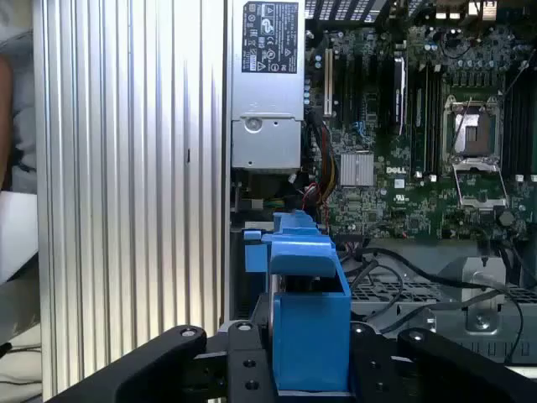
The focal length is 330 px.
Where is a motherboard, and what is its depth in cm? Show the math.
Position in the image: (428, 112)
Opposite edges: (420, 26), (421, 238)
Size in the image = sqrt((421 - 420)^2 + (238 - 26)^2) = 212 px
Physical size: about 27.7 cm
Distance = focal length * physical size / size in the image = 330 * 27.7 / 212 = 43.1 cm
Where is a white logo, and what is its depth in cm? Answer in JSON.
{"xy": [392, 170], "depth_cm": 44.1}
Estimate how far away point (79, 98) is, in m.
0.457
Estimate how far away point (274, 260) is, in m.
0.100
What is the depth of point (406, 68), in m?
0.368
